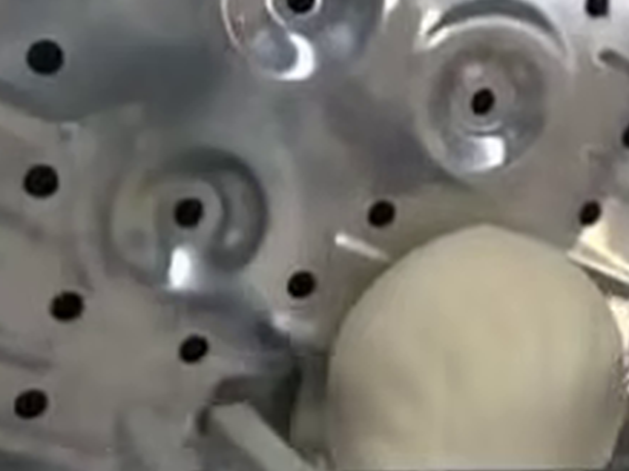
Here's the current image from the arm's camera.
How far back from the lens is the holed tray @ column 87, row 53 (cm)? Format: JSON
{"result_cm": 19.0}
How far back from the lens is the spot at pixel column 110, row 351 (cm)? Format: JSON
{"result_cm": 21.4}
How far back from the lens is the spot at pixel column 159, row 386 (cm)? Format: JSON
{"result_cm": 24.6}
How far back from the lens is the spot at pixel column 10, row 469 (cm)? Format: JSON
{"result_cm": 24.3}
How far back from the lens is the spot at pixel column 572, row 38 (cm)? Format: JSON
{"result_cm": 22.2}
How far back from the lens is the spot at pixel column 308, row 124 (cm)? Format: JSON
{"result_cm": 21.0}
